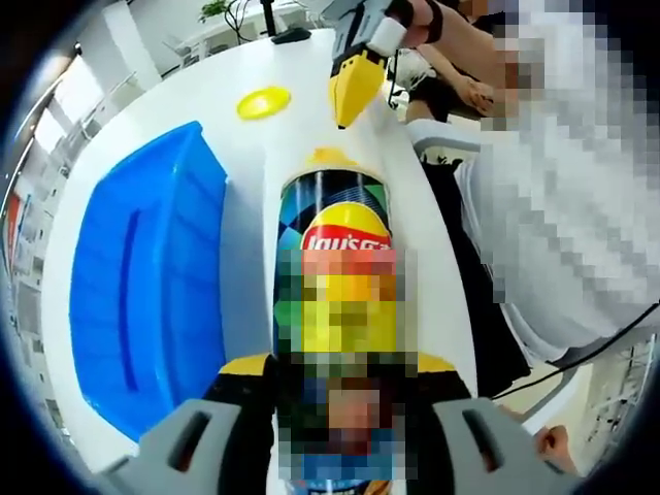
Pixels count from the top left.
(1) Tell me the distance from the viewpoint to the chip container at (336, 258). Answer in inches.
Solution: 3.4 inches
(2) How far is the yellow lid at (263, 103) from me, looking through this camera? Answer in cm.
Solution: 22.4 centimetres
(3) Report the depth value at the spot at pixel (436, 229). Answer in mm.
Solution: 163 millimetres
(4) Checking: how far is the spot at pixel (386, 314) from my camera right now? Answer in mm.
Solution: 83 millimetres
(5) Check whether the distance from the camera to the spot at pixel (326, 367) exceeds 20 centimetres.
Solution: No
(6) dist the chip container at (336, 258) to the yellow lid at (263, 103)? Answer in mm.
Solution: 258 millimetres
